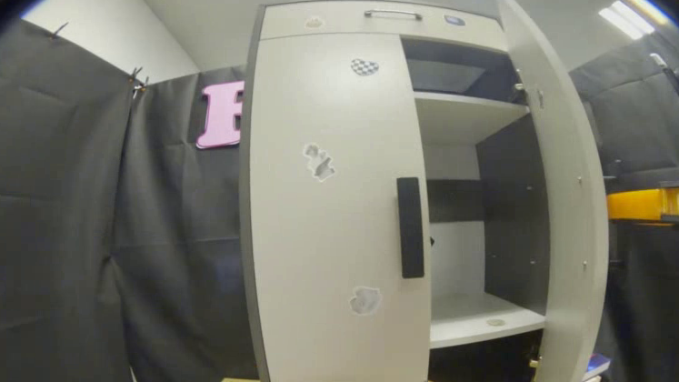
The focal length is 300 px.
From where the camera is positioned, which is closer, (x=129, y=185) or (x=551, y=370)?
(x=551, y=370)

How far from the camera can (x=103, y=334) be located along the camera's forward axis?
23.29 inches

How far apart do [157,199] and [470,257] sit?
1031 millimetres

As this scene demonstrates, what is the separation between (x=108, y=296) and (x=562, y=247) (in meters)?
1.248

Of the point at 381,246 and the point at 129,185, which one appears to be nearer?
the point at 381,246

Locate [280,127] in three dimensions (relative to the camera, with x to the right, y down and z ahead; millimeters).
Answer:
(-91, -116, 445)

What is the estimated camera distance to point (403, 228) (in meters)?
0.370

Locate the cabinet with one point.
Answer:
[386,17]

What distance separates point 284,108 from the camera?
0.452 metres

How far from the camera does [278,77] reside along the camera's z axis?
46.6 cm

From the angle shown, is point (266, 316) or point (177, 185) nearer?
point (266, 316)

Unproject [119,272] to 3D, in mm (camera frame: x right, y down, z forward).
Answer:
(-798, 282, 790)

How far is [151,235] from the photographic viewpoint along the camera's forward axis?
0.851 meters

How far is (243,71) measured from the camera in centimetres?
110.1

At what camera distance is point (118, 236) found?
0.821 metres

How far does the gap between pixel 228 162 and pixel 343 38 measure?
0.656m

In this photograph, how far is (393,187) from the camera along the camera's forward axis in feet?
1.391

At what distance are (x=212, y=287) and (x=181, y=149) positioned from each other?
0.581 meters
